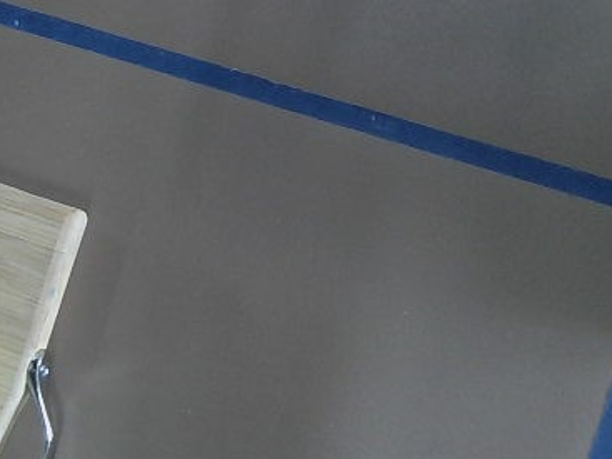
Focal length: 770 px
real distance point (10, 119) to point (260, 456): 17.8 cm
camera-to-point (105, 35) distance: 32.1 cm
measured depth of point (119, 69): 32.2 cm
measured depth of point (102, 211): 32.2 cm
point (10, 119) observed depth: 32.3 cm
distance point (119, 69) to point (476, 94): 14.9 cm
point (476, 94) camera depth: 31.7 cm
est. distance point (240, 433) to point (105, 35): 17.7 cm
